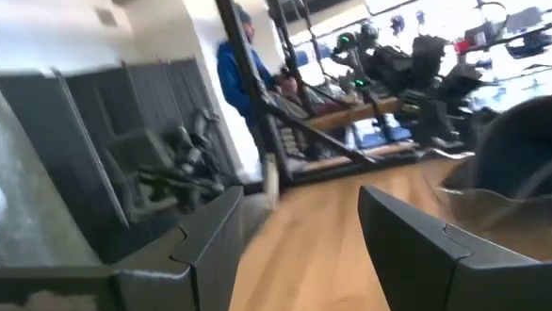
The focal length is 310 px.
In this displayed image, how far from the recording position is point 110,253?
2300 mm

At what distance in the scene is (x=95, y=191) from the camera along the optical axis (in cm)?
227.0

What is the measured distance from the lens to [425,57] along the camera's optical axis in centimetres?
55.0

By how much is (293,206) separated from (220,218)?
0.631 m

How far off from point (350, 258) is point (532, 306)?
1.409 ft

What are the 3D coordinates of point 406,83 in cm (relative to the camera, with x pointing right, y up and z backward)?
(26.4, 14.6, -61.6)

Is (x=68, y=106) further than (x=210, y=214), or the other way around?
(x=68, y=106)

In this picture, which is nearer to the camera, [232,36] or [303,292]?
[303,292]

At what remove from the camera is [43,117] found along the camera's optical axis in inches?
80.25

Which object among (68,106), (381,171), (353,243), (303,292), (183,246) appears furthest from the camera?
(68,106)

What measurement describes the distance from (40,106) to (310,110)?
178.6 centimetres

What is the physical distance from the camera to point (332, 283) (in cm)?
41.2

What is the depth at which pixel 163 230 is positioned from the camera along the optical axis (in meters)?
2.765

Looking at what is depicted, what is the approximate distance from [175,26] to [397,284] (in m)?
3.435

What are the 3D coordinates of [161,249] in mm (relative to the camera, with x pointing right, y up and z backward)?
(-24, -19, -64)

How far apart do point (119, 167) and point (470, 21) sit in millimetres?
3967

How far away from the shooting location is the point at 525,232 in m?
0.329

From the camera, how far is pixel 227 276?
0.082 m

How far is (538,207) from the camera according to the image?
0.298 meters

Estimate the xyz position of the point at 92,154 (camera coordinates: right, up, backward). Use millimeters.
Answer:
(-1360, 11, -2275)

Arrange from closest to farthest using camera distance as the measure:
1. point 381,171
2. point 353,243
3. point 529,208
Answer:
point 529,208
point 353,243
point 381,171

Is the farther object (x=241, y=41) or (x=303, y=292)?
(x=241, y=41)

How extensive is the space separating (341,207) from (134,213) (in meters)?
2.216
